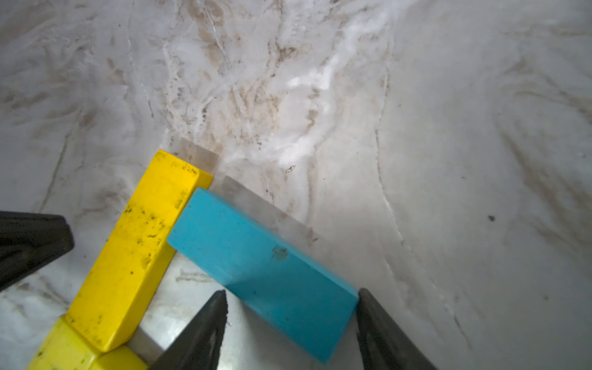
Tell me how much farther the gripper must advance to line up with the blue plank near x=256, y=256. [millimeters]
8 mm
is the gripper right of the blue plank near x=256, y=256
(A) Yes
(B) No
A
